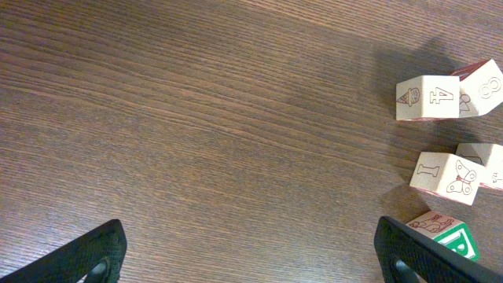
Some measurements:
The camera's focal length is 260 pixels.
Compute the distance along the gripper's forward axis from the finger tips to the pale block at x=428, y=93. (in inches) 4.2
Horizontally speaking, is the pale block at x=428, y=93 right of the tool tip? yep
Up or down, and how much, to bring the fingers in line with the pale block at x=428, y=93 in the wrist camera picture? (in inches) up 1.0
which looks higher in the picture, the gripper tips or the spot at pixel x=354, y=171 the spot at pixel x=354, y=171
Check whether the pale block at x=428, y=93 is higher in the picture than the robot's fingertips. yep
